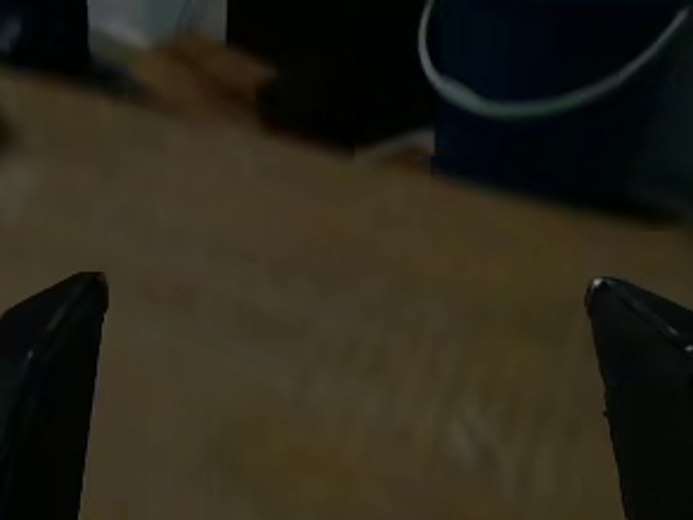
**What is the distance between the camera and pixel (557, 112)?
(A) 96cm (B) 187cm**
A

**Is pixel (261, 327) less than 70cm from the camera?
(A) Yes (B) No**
A

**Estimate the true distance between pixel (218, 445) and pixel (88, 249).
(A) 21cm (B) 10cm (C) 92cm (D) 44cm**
B

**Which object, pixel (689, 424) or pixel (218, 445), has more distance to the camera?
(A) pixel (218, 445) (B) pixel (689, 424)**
A

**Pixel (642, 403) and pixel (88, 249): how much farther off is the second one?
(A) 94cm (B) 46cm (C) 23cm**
C

